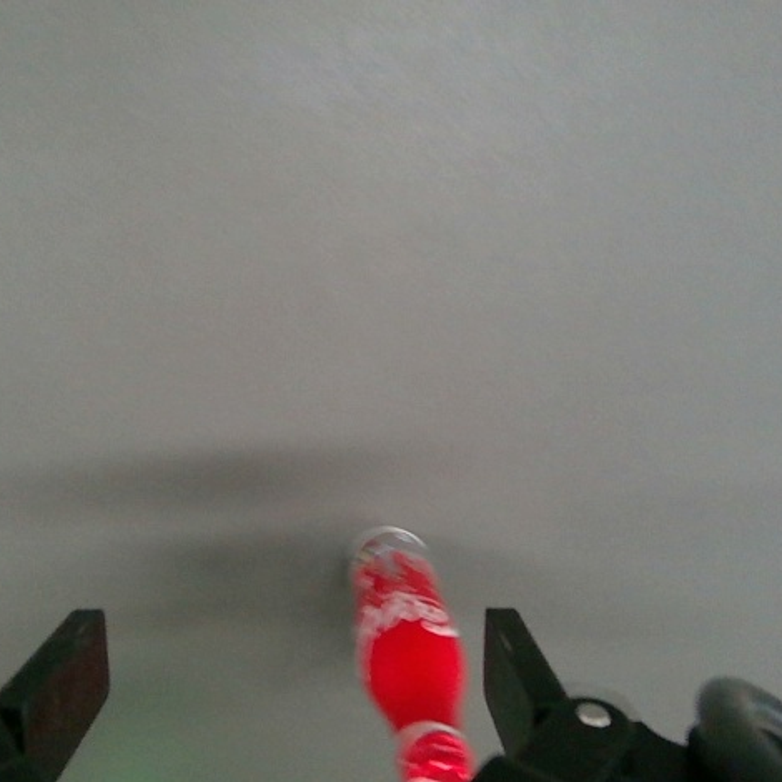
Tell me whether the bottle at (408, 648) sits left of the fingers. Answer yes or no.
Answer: No.
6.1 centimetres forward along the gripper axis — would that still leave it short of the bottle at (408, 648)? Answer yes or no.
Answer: Yes.
